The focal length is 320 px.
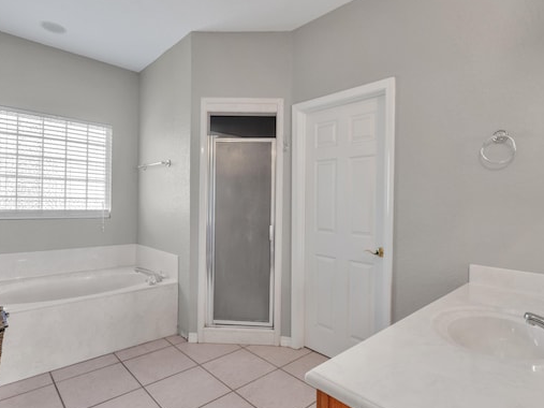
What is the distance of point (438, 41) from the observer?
1.96 m

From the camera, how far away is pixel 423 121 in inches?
79.9

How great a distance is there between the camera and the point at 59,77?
3.23 m

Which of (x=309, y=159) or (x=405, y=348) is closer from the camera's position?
(x=405, y=348)

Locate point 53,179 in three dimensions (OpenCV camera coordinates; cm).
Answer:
(-227, -25, 325)

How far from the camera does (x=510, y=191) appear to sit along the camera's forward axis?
171 centimetres

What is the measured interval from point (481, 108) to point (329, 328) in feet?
6.14

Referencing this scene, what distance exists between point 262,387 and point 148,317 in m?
1.26

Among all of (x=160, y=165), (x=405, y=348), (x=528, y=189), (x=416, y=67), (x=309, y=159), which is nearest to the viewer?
(x=405, y=348)

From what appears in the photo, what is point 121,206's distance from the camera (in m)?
3.73

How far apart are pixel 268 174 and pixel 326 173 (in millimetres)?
572

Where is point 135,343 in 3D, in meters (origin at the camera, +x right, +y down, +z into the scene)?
(-1.20, 1.22, 2.83)

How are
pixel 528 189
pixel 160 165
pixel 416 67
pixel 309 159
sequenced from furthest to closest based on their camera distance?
pixel 160 165 → pixel 309 159 → pixel 416 67 → pixel 528 189

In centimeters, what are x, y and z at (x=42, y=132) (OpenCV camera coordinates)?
(-233, -72, 317)

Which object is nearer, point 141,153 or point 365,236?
point 365,236

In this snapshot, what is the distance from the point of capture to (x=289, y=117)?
9.31ft

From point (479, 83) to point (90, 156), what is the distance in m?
3.58

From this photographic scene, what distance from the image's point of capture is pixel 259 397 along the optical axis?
2.13 meters

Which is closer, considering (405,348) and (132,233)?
(405,348)

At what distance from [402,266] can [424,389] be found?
142 centimetres

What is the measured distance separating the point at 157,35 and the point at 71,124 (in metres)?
1.35

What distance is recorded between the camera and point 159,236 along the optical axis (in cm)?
342

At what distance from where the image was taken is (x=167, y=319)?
3038mm
